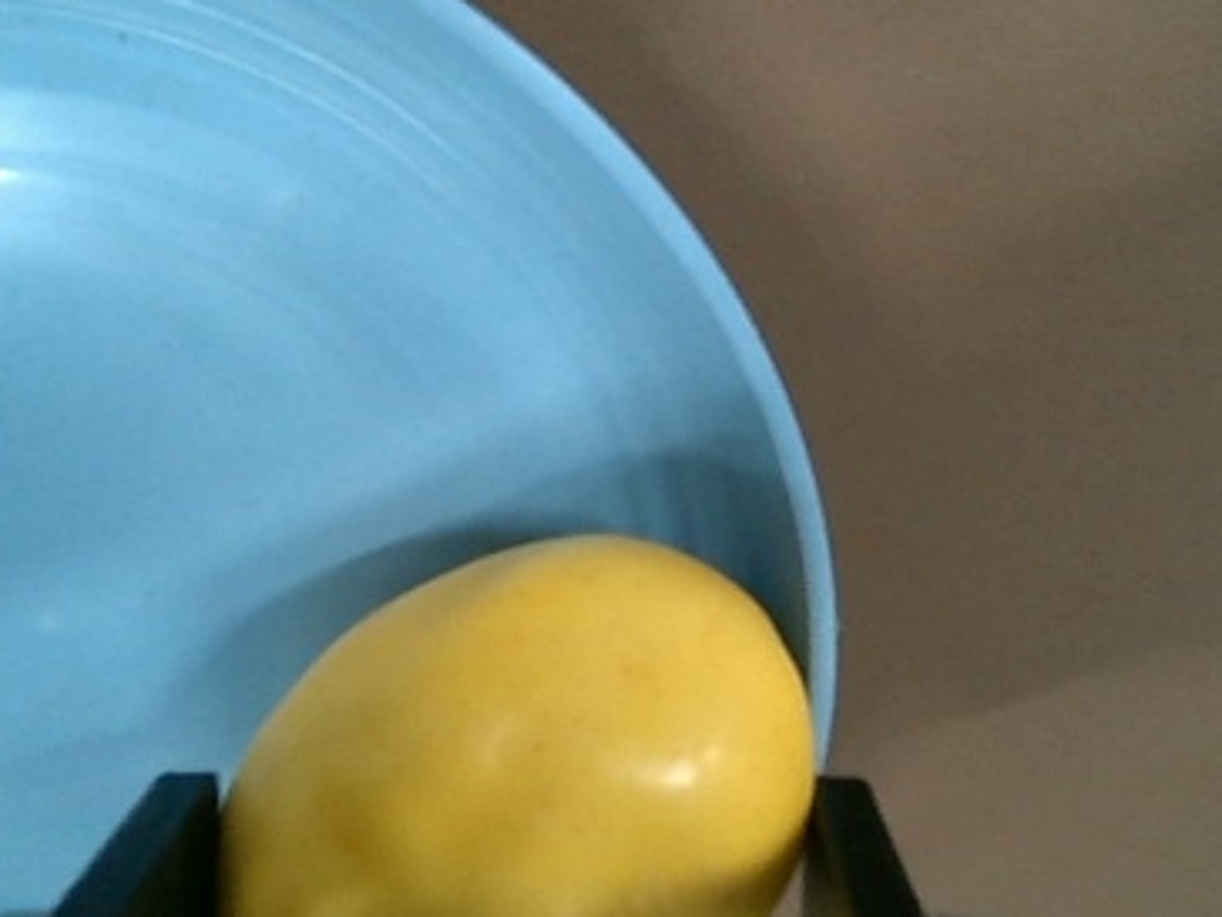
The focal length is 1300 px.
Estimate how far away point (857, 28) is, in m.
0.15
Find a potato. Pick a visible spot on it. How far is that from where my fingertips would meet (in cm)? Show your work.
Where the fingertips would meet: at (520, 831), depth ≈ 16.4 cm
Potato: at (511, 841), depth ≈ 13.2 cm
Forward = object depth - fingertip depth = 13.2 - 16.4 = -3.2 cm
Right of the fingertips ≈ 0.1 cm
Down from the fingertips ≈ -1.1 cm
Distance = √(forward² + right² + down²) = √((-3.2)² + 0.1² + (-1.1)²) = 3.4 cm
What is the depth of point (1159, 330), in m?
0.17
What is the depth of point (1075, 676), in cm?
18.5
